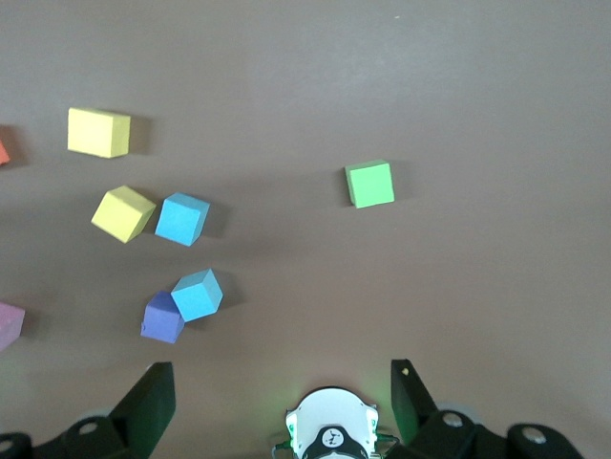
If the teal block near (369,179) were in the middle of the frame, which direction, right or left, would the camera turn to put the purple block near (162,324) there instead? left
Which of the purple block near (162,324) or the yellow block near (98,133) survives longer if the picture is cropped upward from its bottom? the yellow block
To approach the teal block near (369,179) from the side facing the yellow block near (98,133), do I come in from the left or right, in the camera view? left
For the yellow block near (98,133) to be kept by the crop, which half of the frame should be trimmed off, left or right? right
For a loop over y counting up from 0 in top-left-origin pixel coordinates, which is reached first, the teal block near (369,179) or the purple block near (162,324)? the teal block
